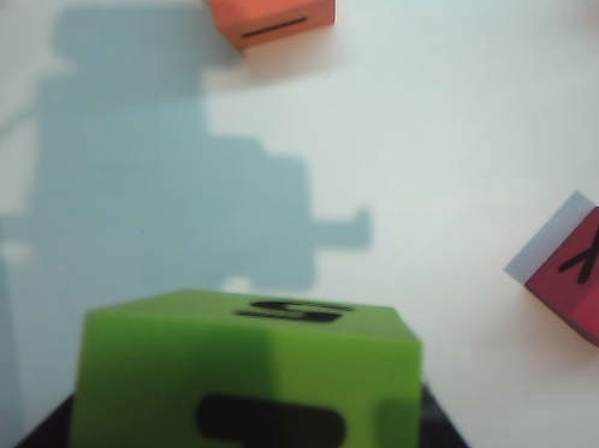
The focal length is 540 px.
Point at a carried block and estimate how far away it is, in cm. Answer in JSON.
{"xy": [190, 369], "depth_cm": 7.4}
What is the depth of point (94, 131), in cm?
27.4
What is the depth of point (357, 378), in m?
0.074
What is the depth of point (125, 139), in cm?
27.3
